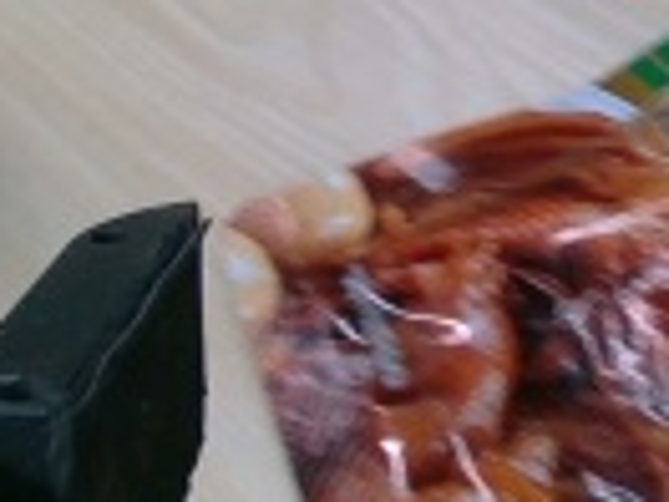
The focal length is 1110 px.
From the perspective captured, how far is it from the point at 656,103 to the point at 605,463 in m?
0.071

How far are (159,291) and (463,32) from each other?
16.3 centimetres

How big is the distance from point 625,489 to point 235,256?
92mm

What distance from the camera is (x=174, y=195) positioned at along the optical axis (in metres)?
0.238

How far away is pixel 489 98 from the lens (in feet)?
0.739

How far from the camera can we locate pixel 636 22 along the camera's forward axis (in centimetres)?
22.3

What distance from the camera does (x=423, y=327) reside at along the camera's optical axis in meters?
0.196

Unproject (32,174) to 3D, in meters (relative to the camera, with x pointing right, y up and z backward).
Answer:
(-0.068, 0.017, -0.253)

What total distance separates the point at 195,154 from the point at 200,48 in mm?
29

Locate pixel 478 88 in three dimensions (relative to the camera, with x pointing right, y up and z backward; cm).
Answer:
(3.0, 3.4, -22.7)

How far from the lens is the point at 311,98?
0.783ft

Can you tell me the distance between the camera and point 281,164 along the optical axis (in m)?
0.233

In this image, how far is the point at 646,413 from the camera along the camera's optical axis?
0.177 meters

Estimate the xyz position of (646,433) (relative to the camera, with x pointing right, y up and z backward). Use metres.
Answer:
(0.050, -0.029, -0.176)

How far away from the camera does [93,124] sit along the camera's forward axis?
254 mm

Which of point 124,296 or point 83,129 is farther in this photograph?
point 83,129

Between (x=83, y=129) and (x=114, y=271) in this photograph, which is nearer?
(x=114, y=271)

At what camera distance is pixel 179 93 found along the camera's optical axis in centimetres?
25.1

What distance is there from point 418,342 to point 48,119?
113 millimetres

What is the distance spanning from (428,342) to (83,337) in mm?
122
